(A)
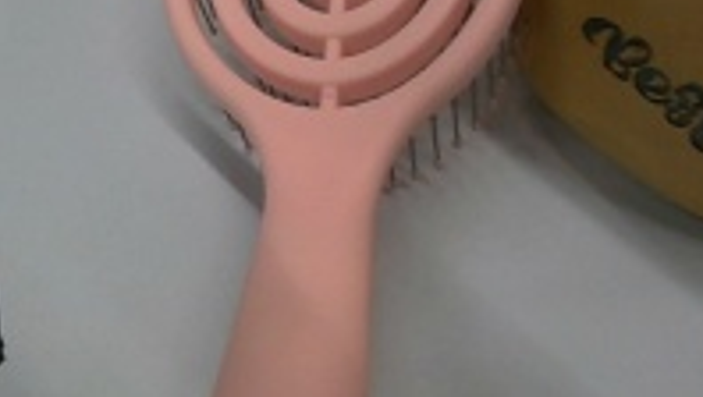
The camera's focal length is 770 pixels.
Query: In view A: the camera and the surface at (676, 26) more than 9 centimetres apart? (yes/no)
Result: Yes.
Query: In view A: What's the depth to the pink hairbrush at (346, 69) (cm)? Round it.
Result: 14
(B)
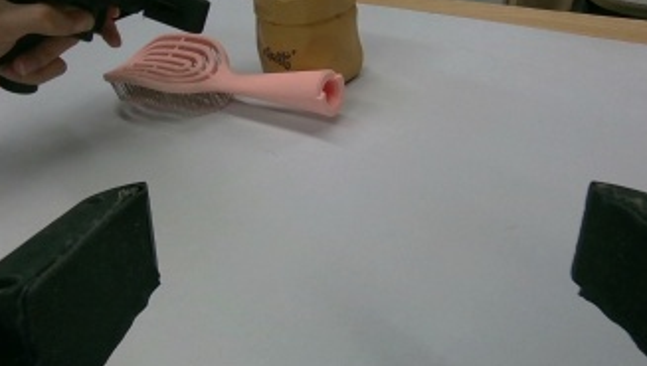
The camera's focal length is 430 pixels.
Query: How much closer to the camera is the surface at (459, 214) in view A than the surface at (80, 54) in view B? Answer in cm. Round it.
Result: 34
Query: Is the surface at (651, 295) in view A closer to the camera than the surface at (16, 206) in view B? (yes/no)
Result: Yes.
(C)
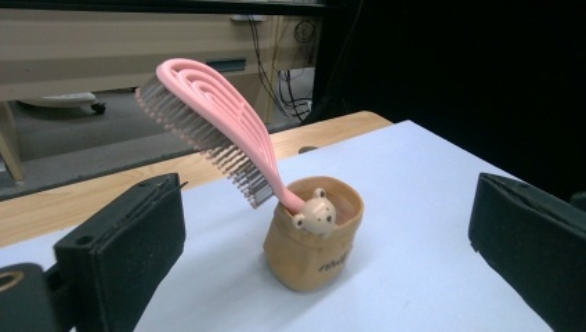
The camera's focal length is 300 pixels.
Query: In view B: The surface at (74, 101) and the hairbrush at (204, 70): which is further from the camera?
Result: surface at (74, 101)
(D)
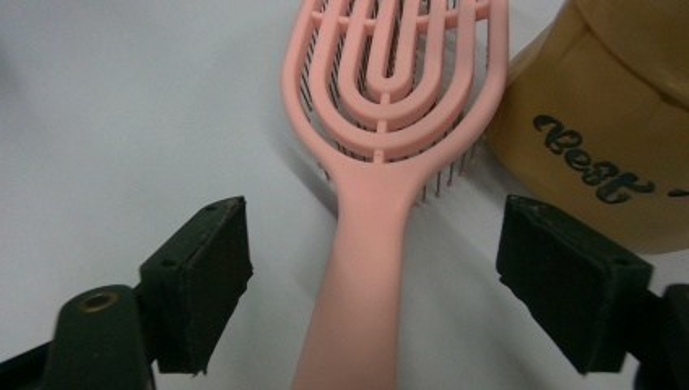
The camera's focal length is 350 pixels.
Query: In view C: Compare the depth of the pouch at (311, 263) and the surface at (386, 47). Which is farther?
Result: surface at (386, 47)
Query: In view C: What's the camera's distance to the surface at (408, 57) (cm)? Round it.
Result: 135
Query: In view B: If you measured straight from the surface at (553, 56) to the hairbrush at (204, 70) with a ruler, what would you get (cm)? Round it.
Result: 27
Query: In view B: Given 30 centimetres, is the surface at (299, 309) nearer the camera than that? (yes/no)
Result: Yes.
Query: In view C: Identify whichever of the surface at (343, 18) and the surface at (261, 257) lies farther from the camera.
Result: surface at (343, 18)
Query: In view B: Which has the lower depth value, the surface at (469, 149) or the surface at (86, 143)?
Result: surface at (469, 149)
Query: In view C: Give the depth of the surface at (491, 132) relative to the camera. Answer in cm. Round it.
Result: 109
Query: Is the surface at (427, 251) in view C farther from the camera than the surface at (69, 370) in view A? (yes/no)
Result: Yes.
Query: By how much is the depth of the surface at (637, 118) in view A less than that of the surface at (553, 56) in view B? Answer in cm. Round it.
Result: 18
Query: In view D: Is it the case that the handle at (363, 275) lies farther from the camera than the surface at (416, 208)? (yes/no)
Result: No.
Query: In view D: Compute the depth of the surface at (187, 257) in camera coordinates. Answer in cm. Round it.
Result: 6
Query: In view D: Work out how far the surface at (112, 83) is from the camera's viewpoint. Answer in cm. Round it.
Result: 16
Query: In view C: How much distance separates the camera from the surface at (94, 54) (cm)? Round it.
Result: 113
